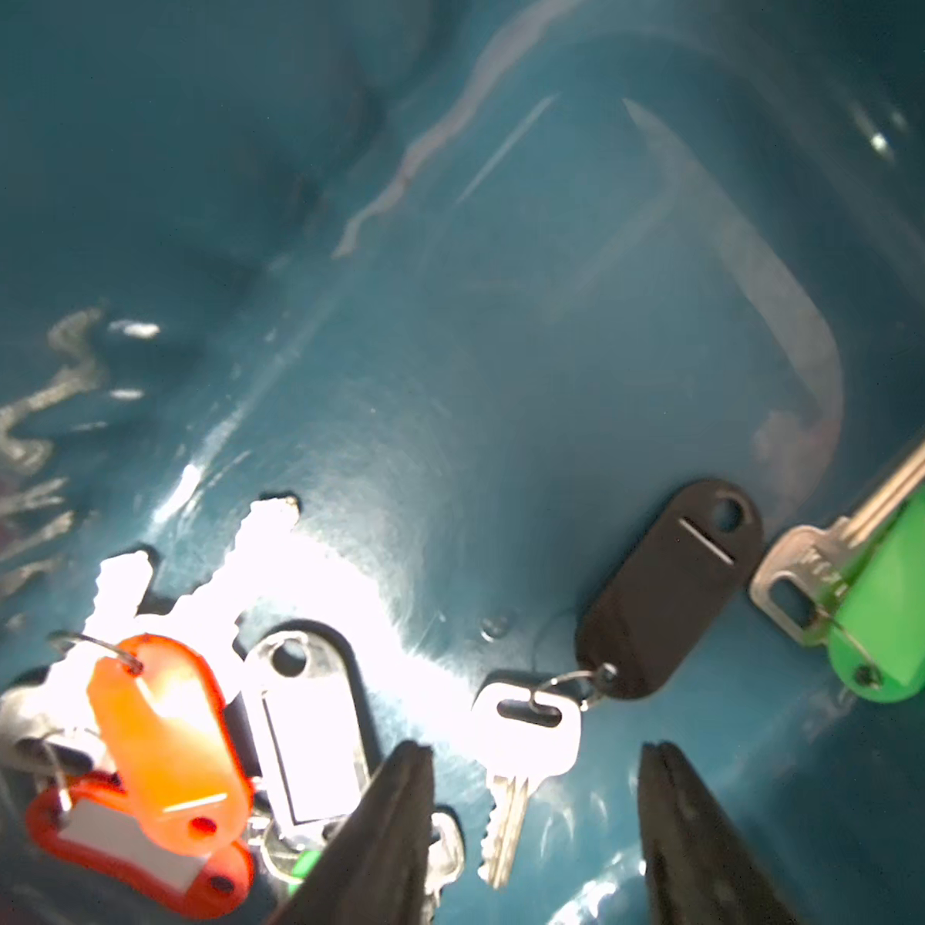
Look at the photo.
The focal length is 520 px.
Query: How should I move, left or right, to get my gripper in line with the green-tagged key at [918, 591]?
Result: right
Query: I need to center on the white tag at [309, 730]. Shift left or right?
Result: left
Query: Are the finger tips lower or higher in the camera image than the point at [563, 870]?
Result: higher
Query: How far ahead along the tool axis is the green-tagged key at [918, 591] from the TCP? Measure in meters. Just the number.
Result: 0.023
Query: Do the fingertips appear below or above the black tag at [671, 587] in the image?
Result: below
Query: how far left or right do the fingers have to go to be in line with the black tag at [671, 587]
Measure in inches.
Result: right 1.1
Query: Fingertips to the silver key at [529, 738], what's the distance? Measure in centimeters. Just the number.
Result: 2.3
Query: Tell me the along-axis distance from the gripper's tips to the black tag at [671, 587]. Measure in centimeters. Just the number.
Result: 2.4
